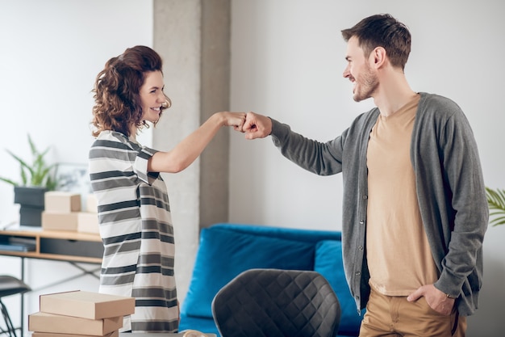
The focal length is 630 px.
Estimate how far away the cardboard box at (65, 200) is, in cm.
443.0
